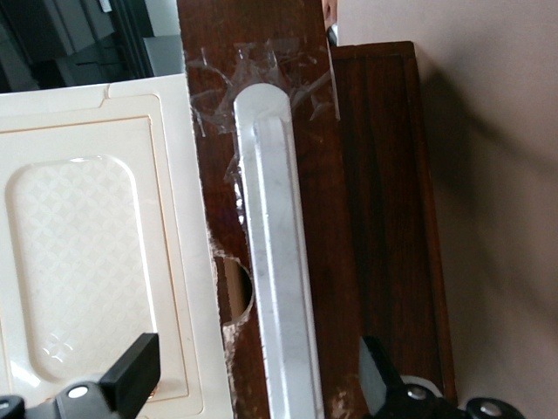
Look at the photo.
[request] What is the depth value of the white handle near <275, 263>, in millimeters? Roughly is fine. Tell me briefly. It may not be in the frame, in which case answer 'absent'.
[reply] Roughly 156 mm from the viewpoint.
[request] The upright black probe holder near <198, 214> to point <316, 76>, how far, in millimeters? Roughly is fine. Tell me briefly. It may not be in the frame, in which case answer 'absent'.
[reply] absent
